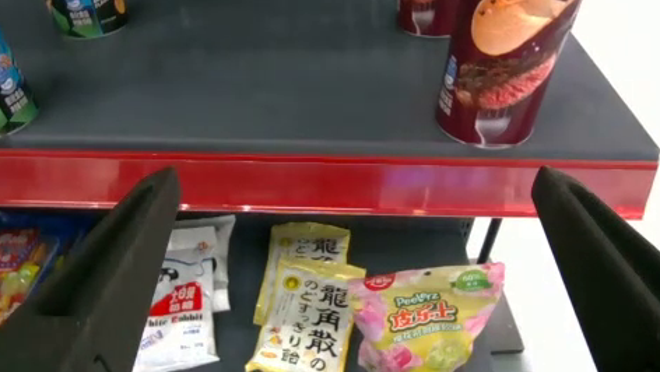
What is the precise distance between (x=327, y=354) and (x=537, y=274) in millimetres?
904

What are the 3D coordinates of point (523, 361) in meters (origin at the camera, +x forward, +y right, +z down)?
(1.139, 0.483, 0.437)

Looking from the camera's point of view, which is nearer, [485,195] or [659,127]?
[485,195]

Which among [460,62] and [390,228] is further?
[390,228]

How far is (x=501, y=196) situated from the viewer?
308 mm

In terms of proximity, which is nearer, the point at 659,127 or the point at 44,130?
the point at 44,130

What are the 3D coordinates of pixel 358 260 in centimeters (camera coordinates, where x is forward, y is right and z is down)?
(75.2, 4.9, 12.3)

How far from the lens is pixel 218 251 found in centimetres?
72.7

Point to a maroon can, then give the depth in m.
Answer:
(502, 45), 0.255 m

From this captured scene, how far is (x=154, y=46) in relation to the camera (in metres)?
0.420

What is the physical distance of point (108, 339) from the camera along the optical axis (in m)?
0.083

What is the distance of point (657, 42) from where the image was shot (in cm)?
209.5

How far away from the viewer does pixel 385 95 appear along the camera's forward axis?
1.143 ft

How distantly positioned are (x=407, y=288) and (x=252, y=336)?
26.5 cm

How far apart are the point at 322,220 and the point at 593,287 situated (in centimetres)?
70.1

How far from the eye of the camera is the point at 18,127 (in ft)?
1.052

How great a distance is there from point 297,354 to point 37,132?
0.435 m

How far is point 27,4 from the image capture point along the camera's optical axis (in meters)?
0.508
